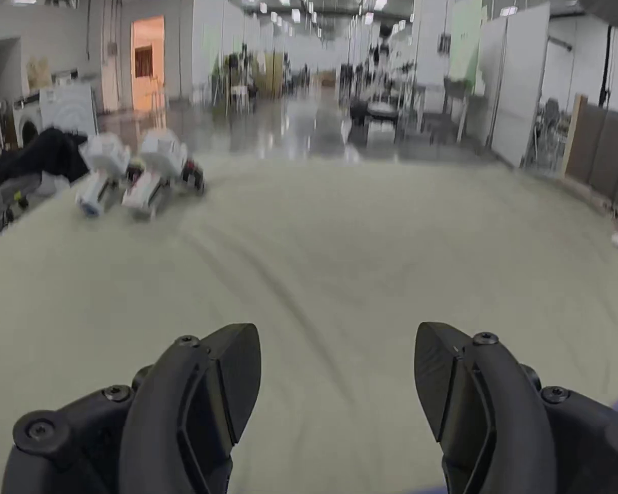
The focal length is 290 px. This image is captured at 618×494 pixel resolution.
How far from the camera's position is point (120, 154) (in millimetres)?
644

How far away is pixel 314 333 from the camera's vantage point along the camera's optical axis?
38.0 centimetres

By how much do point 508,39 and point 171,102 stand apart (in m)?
6.713

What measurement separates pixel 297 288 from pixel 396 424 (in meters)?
0.252

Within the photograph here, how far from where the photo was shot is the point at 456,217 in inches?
25.67

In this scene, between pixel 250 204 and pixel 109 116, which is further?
pixel 109 116

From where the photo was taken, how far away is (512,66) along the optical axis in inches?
85.66

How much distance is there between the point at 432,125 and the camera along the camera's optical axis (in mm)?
4245

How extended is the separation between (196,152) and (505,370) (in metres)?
3.387

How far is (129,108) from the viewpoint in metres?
5.585

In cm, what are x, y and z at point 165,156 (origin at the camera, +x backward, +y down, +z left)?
(-59.5, -19.6, 33.7)

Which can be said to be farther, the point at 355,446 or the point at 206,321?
the point at 206,321

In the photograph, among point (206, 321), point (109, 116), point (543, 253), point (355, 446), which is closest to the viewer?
point (355, 446)

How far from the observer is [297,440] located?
0.838ft

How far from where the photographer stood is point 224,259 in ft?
1.672

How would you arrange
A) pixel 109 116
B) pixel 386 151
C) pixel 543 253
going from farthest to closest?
pixel 109 116, pixel 386 151, pixel 543 253

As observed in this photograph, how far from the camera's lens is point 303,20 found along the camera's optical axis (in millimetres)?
5512

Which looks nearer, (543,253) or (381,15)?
(543,253)

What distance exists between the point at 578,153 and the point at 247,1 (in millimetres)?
7705

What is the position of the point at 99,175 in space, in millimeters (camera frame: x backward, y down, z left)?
(-628, -164, 570)

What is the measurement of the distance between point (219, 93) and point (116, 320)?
6.365 meters

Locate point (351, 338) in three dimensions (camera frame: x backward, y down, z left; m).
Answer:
(-0.373, 0.124, -0.055)

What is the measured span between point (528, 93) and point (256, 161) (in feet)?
9.295
